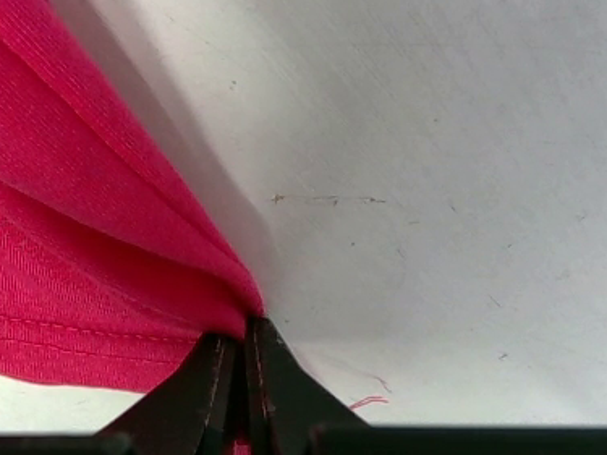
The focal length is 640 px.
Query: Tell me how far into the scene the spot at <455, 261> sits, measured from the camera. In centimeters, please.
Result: 12.9
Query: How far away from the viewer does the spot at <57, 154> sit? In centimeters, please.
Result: 9.8
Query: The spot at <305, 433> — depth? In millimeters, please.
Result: 79
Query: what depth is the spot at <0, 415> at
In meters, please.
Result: 0.163
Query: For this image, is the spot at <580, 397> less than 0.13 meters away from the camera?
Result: no
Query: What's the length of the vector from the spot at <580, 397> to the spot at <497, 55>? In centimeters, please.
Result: 10.6
